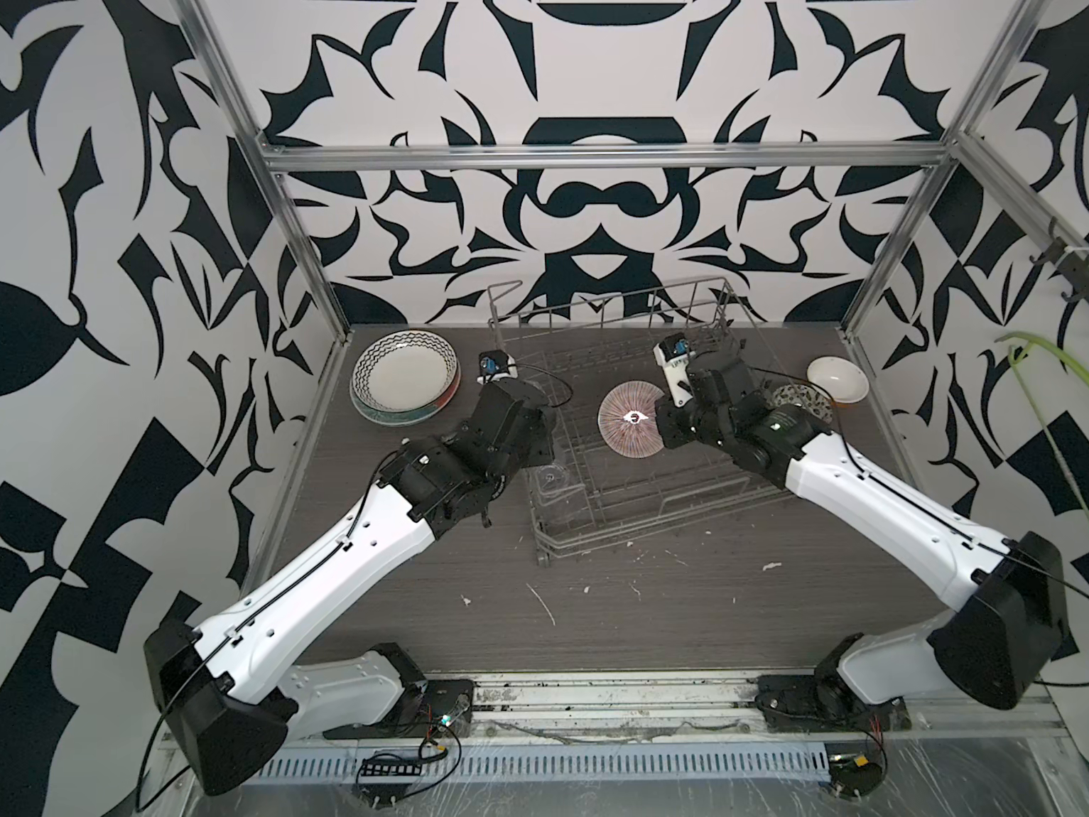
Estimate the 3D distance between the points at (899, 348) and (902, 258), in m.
0.18
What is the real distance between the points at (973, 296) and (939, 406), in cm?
20.3
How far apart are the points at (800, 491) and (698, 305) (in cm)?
64.1
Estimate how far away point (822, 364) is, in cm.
108.9
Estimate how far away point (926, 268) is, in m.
1.03
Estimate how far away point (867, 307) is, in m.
1.20
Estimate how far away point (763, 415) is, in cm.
62.0
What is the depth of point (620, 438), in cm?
82.7
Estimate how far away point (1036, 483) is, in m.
0.79
